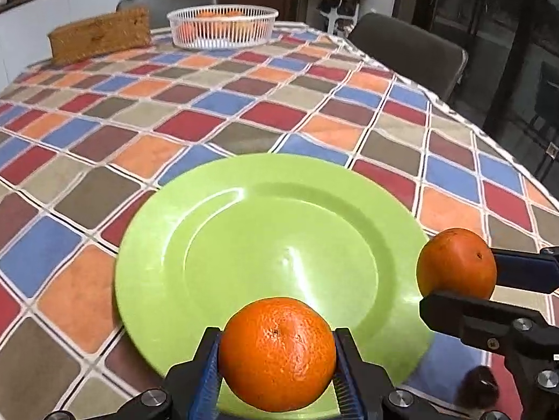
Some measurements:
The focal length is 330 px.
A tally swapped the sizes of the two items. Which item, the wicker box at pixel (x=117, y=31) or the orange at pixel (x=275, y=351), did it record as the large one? the orange
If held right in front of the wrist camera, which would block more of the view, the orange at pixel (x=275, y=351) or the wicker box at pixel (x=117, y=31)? the wicker box
